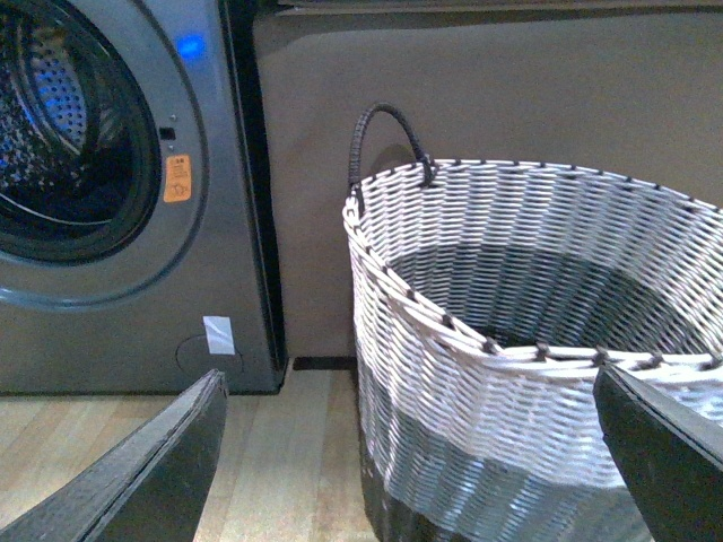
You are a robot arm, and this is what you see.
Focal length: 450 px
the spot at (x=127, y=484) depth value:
6.6 cm.
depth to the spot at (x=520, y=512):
39.0 cm.
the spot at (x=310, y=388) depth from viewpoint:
81.8 cm.
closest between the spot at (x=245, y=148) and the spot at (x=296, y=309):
The spot at (x=245, y=148).
